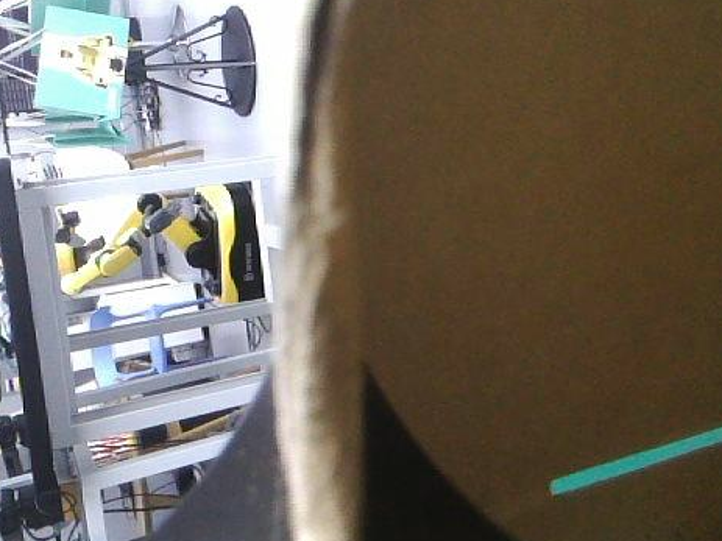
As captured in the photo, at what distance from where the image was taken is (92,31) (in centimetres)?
331.4

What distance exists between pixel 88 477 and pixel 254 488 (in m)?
2.350

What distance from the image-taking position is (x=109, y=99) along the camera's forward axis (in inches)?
133.55

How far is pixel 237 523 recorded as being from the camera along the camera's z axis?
0.075m

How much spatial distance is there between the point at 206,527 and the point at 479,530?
2.6 centimetres

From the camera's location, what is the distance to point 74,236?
15.694 ft

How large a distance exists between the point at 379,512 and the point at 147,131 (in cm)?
566.0

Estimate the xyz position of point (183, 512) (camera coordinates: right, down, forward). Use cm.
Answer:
(-1.8, 2.4, 7.9)

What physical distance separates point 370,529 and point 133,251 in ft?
16.277

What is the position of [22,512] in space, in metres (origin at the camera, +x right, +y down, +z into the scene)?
(-0.919, 0.655, 2.114)

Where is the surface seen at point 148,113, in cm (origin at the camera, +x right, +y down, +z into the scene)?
(-152.4, -113.3, 540.9)

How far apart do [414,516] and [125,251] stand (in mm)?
4944

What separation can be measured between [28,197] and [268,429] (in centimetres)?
198.3

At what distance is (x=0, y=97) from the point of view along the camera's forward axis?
341.9 cm

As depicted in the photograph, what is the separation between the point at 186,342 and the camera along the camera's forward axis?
16.739ft

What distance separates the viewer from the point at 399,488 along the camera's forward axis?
83 millimetres

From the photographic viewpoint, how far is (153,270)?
514.4 cm

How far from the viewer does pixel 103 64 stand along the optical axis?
3.357 meters
